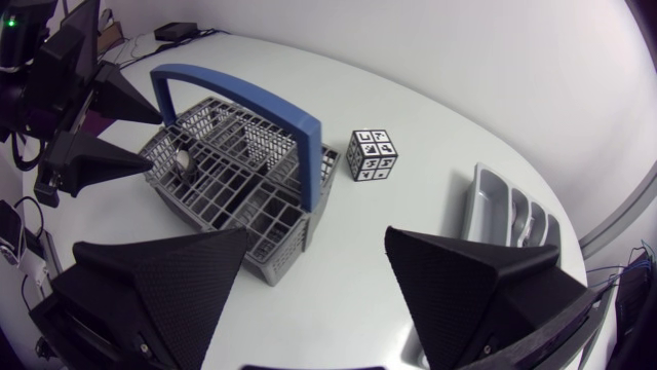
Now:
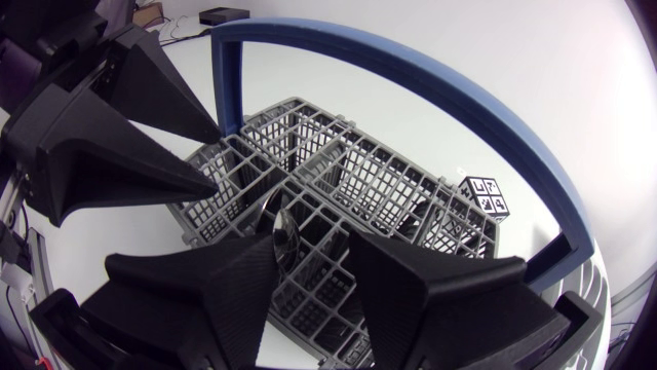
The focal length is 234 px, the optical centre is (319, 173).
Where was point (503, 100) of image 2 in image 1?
[419, 65]
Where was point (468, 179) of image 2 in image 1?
[355, 132]
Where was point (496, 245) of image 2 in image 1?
[334, 165]
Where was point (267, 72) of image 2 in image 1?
hidden
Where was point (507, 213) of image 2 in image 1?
[395, 155]
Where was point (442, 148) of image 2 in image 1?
[351, 114]
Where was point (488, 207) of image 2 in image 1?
[371, 151]
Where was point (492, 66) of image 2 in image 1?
[403, 37]
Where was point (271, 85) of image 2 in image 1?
hidden
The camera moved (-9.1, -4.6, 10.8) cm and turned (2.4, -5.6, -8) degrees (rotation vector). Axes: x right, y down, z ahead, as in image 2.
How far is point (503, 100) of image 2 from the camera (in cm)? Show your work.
Match in image 1: (419, 65)
Lens distortion: too large to triangulate
Depth: about 42.8 cm
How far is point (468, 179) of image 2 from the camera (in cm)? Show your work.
Match in image 1: (355, 132)
Lens distortion: too large to triangulate
Depth: about 25.5 cm
